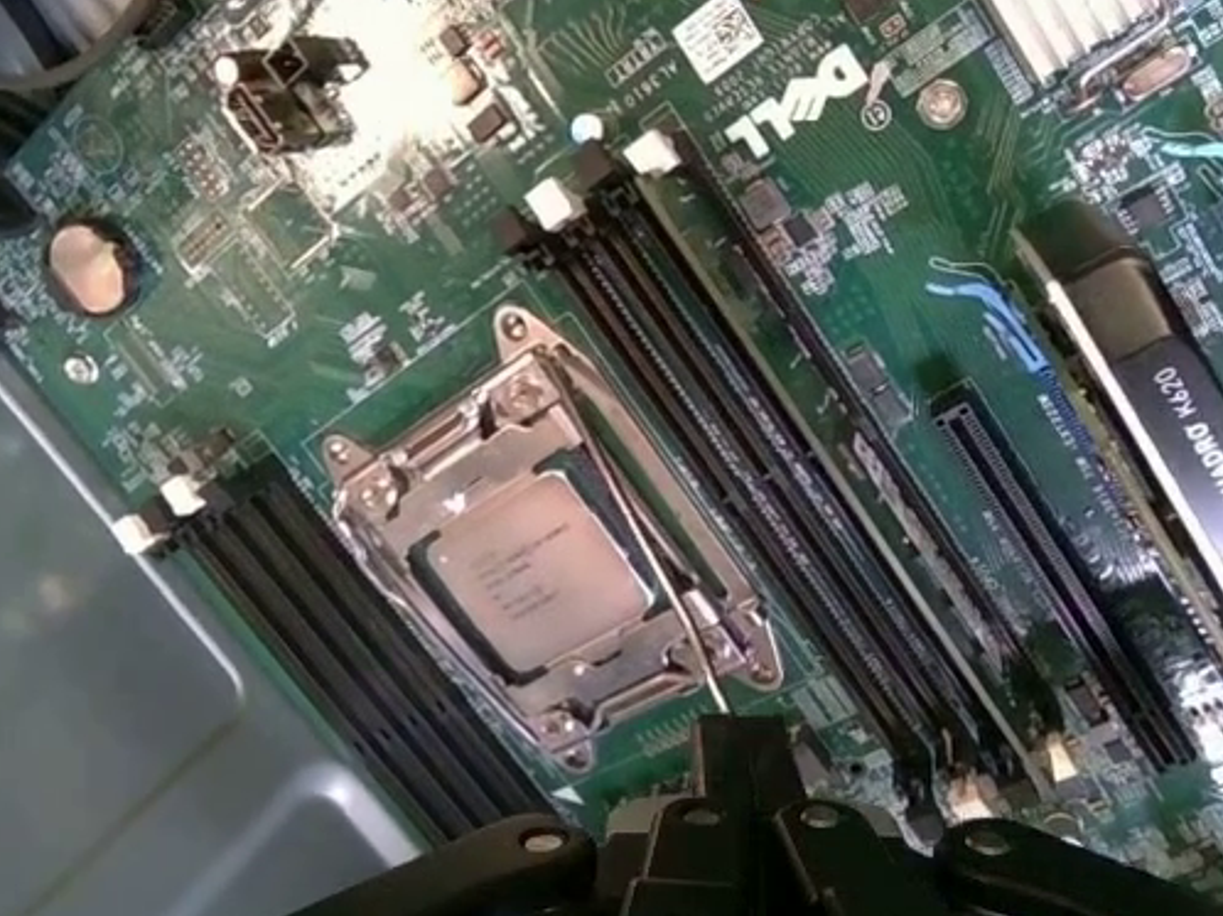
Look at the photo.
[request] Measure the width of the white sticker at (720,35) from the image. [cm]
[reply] 1.2 centimetres
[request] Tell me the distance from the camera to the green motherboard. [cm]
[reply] 18.0 centimetres
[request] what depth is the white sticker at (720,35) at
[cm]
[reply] 17.3 centimetres
